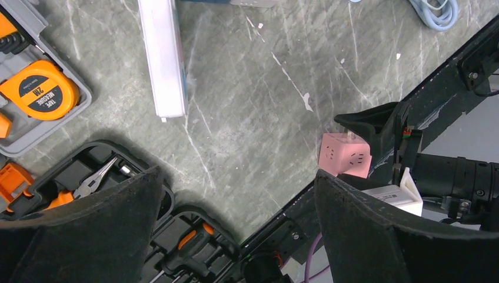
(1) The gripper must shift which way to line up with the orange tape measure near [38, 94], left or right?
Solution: Left.
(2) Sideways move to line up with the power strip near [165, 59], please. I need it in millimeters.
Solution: 78 mm left.
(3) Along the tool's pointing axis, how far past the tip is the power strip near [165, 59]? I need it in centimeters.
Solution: About 14.1 cm.
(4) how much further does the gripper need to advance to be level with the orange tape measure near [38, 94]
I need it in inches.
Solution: About 5.2 in.
